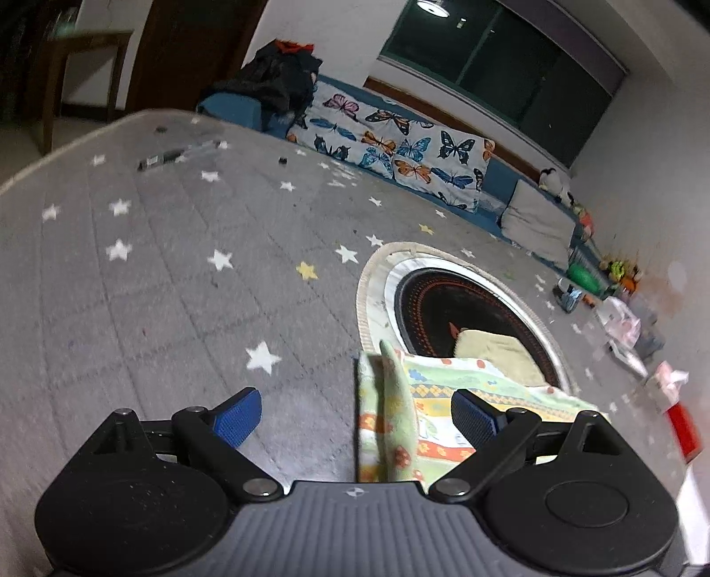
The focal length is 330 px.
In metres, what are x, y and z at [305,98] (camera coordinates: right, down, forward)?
(-0.279, -1.153, 1.502)

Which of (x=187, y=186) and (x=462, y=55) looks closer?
(x=187, y=186)

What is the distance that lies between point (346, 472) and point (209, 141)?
0.476m

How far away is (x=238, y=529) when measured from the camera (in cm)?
4.6

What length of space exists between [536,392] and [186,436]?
0.324 m

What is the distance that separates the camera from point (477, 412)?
0.110 meters

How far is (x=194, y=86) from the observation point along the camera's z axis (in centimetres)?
165.3

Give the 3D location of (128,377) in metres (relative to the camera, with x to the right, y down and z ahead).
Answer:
(-0.133, 0.038, 0.155)

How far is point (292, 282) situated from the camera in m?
0.273

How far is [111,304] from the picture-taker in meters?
0.179

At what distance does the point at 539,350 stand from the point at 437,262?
183 mm

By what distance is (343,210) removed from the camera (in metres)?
0.410

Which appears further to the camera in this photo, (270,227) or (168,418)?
(270,227)

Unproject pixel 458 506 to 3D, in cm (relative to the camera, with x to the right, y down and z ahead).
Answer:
(1.9, 3.7, 5.3)

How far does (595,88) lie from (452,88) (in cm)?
156.8

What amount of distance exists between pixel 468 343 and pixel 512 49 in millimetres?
3067

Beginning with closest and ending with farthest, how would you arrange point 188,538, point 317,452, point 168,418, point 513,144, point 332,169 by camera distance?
point 188,538
point 168,418
point 317,452
point 332,169
point 513,144

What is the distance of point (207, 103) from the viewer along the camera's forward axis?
3.424 ft

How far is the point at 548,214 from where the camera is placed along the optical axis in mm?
1971

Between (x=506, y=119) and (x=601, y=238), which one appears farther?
(x=506, y=119)

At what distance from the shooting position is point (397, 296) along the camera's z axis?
0.334m

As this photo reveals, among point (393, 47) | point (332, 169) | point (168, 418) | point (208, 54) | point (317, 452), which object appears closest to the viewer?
point (168, 418)

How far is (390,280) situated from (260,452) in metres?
0.231
